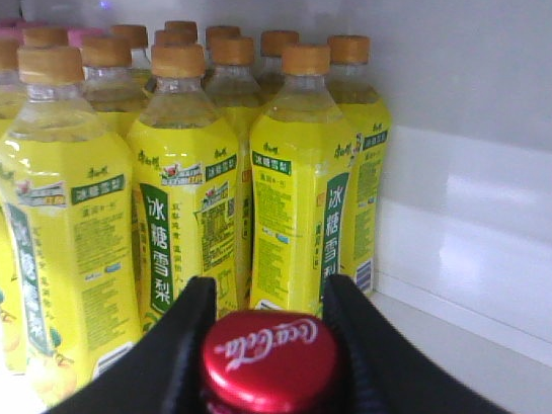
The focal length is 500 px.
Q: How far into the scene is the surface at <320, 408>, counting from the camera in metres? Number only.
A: 0.089
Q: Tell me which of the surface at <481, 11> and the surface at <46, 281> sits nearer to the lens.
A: surface at <46, 281>
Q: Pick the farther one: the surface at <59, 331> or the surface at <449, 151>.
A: surface at <449, 151>
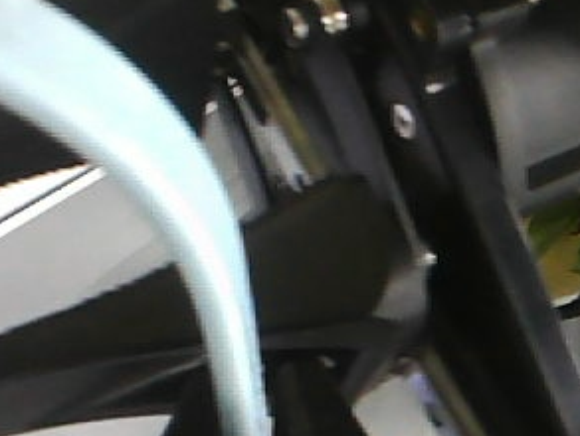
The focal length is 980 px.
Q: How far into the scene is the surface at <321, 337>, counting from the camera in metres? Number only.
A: 0.151
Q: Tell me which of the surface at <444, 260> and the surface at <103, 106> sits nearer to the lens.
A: surface at <103, 106>
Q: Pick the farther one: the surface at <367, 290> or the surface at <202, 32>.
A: surface at <202, 32>
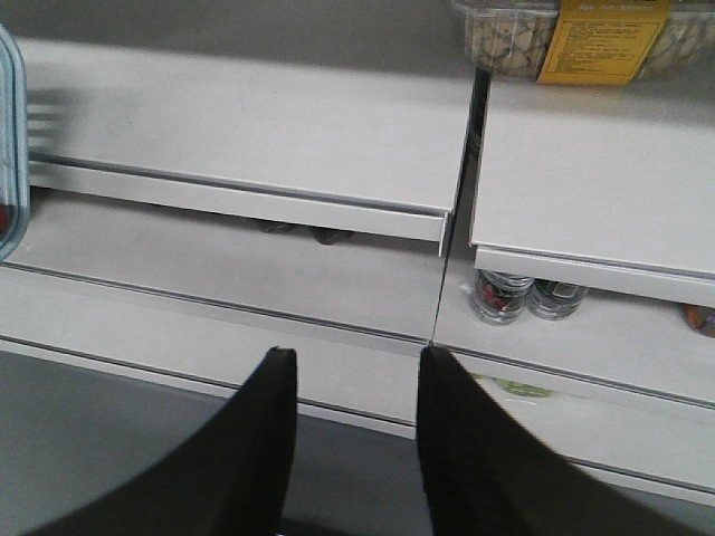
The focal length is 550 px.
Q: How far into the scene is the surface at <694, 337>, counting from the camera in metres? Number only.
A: 0.665
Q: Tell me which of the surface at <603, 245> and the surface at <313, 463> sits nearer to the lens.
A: surface at <603, 245>
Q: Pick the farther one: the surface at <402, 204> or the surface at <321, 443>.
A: surface at <321, 443>
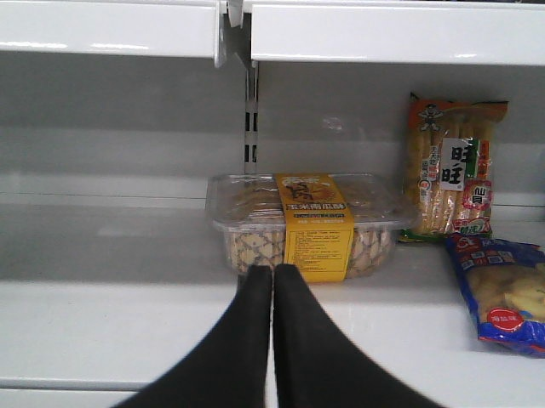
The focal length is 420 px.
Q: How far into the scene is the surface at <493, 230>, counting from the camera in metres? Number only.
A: 0.620
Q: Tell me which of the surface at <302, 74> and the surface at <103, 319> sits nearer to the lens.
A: surface at <103, 319>
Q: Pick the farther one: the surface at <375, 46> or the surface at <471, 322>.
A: surface at <471, 322>
